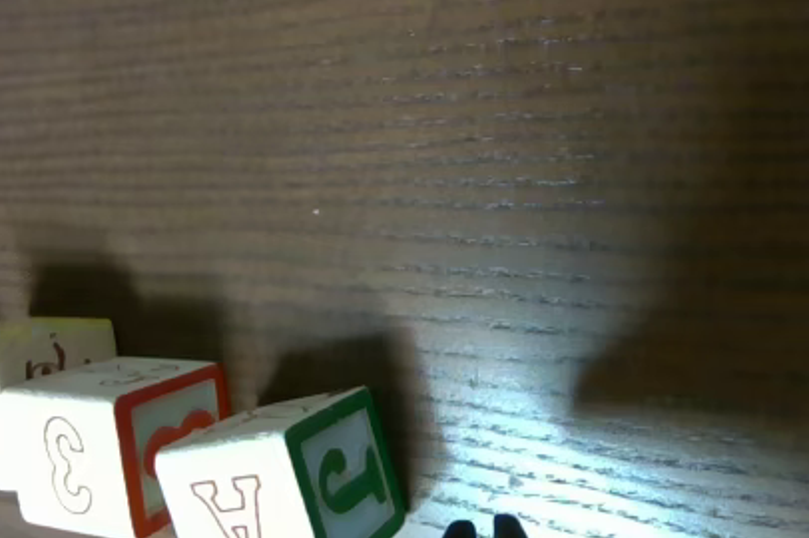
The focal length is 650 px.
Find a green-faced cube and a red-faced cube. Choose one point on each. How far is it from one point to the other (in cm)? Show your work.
Green-faced cube: at (281, 487), depth ≈ 10.6 cm
Red-faced cube: at (90, 417), depth ≈ 11.8 cm
Difference in the image plane ≈ 4.0 cm
Depth difference = 11.8 - 10.6 = 1.2 cm
Total distance = √(difference in the image plane² + depth difference²) = √(4.0² + 1.2²) = 4.2 cm
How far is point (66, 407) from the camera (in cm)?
12.0
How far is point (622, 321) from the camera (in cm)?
11.2
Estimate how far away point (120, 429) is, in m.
0.118
